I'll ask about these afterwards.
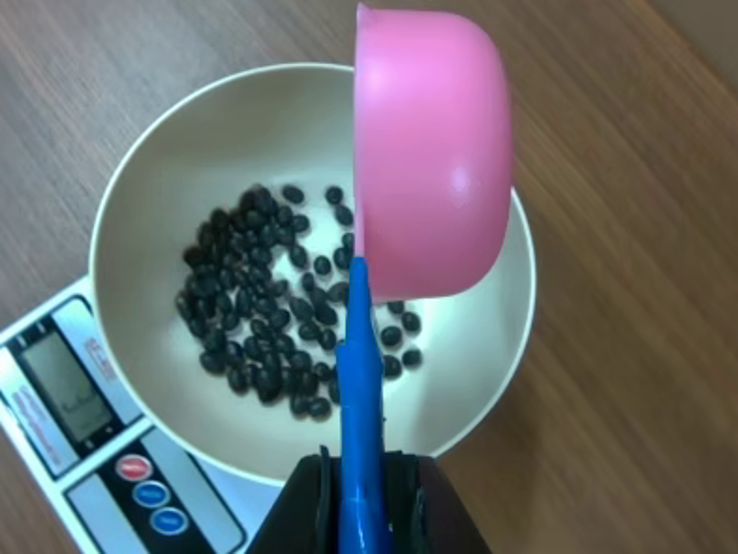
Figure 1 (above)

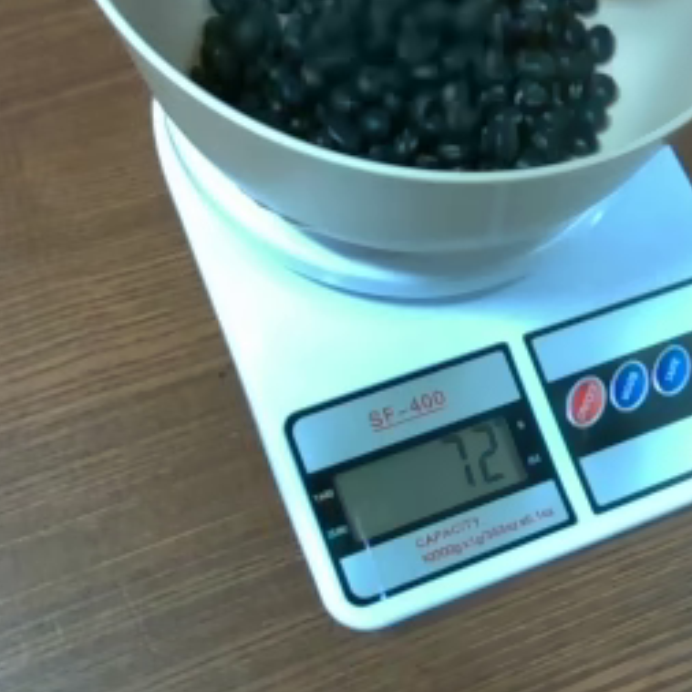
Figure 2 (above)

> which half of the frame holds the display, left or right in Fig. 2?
right
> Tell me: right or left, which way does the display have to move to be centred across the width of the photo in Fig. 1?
right
